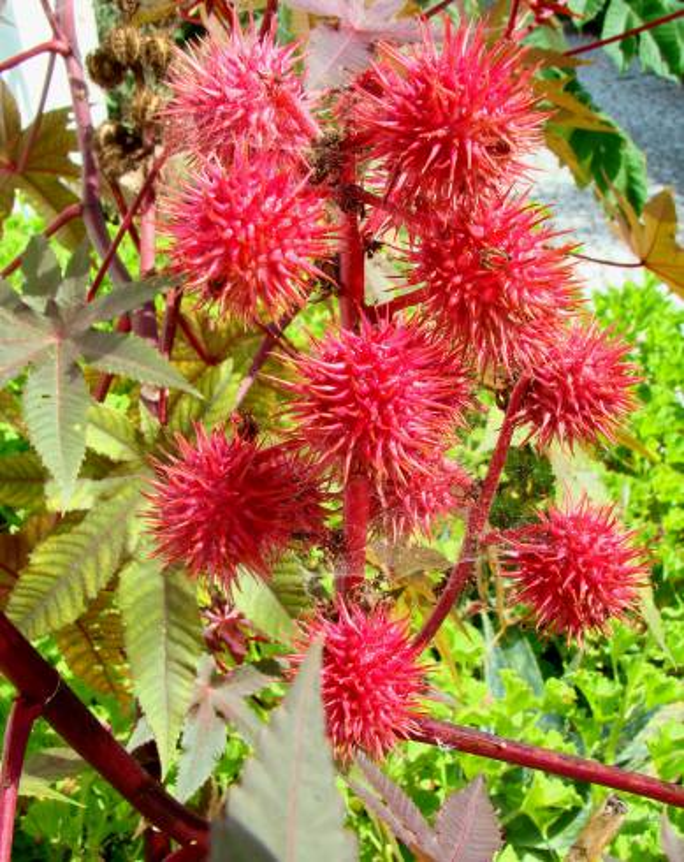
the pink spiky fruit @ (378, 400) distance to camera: 29.2 cm
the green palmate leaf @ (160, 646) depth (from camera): 37.4 cm
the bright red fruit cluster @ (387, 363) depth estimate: 29.2 cm
